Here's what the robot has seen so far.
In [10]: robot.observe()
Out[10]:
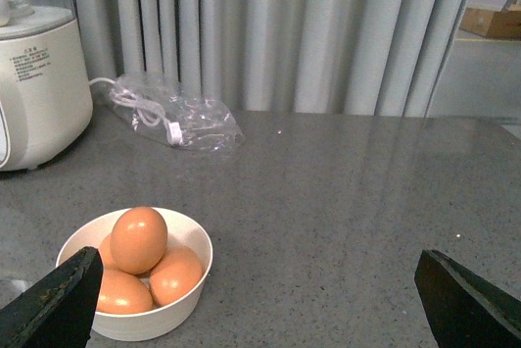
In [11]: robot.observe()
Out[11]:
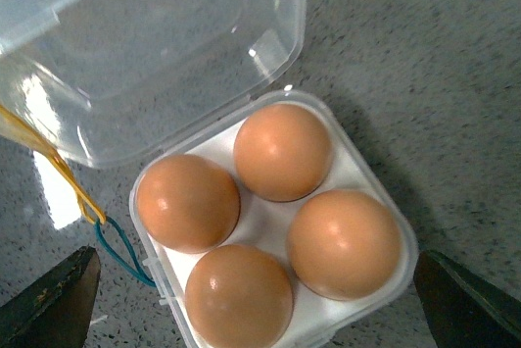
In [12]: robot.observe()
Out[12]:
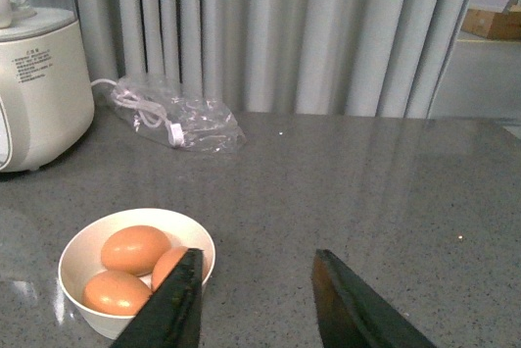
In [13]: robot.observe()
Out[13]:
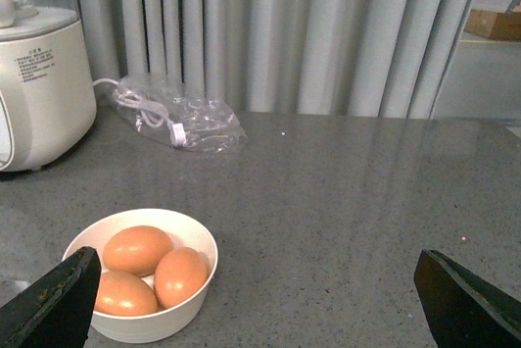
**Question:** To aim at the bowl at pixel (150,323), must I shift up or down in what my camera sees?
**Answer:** down

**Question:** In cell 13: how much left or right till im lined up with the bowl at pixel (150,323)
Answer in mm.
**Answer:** 54 mm left

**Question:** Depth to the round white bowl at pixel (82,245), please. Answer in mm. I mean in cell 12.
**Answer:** 318 mm

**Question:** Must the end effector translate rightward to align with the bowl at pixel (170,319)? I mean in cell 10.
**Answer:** no

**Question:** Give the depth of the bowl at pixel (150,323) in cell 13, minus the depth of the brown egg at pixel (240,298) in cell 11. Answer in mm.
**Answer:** 126 mm

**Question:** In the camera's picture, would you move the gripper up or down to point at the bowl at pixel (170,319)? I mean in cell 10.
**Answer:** down

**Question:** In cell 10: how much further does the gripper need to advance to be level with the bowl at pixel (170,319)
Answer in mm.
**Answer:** 110 mm

